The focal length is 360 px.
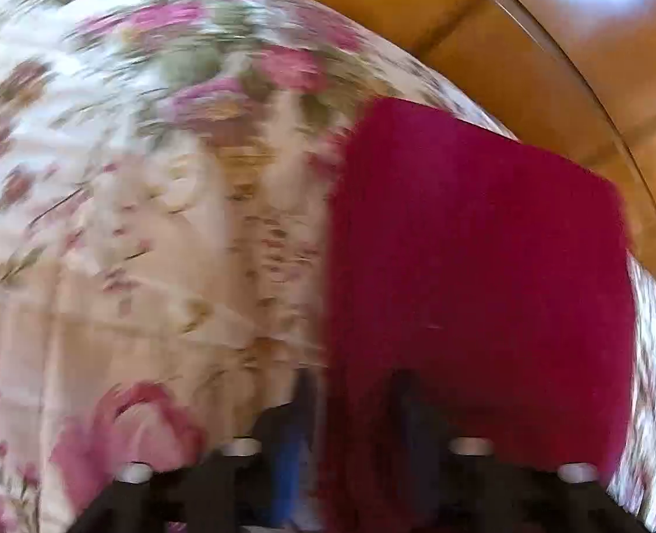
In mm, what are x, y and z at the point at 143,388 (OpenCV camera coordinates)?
(-63, 40, 105)

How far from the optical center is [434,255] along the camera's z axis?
0.16 metres

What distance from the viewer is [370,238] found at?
0.528 feet

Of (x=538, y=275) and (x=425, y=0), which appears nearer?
(x=538, y=275)

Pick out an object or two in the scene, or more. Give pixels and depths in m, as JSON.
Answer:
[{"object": "crimson cloth", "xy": [471, 282], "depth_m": 0.155}, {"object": "floral bedspread", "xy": [63, 194], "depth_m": 0.116}]

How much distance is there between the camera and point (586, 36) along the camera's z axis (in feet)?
1.03

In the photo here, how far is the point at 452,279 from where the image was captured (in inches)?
6.10

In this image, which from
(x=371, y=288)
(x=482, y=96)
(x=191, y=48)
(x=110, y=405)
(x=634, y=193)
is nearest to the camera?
(x=110, y=405)

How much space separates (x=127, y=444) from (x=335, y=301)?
0.10 m

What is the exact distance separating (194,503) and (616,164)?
29.68 inches

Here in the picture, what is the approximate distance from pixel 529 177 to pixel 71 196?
229 mm

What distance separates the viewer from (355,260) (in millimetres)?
160

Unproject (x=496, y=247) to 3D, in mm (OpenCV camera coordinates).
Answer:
(82, -10, 162)

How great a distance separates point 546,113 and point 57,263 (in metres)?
0.60

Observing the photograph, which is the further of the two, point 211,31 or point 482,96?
point 482,96

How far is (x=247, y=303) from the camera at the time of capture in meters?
0.14

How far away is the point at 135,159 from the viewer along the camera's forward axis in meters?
0.14

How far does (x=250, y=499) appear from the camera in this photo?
69mm
